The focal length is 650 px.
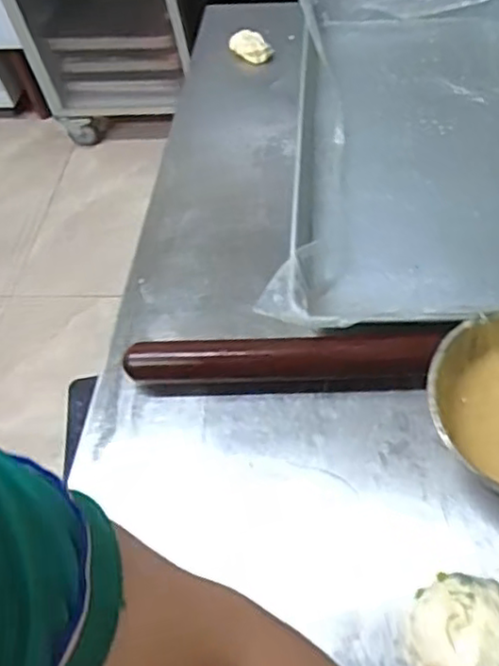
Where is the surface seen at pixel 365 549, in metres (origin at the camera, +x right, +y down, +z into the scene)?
(0.100, 0.180, 0.569)

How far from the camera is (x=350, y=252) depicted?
0.713m

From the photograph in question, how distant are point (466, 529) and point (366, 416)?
0.126 metres

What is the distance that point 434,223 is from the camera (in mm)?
717

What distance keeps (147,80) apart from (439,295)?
1713 mm

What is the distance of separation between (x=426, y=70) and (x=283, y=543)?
0.653 meters

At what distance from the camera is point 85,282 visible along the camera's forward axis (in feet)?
6.345

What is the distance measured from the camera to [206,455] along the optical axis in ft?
2.023

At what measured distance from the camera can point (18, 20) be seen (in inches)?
81.67

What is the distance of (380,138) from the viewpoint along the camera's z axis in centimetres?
79.0

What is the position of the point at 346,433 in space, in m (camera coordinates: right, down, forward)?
(0.090, 0.089, 0.600)

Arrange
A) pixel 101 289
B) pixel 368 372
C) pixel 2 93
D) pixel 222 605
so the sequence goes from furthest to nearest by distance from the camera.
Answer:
1. pixel 2 93
2. pixel 101 289
3. pixel 368 372
4. pixel 222 605

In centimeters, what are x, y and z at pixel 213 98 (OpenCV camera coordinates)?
(-5.3, -34.4, 92.4)

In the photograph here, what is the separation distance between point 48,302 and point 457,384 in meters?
1.574

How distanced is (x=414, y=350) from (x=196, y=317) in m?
0.227

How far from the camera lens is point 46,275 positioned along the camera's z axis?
203.3cm

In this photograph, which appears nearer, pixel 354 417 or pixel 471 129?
pixel 354 417

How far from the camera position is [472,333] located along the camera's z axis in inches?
22.12

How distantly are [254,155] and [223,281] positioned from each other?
0.709 ft

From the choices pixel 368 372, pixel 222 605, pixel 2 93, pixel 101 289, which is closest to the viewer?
pixel 222 605

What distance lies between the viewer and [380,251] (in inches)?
27.80

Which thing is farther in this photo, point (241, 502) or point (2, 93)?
point (2, 93)
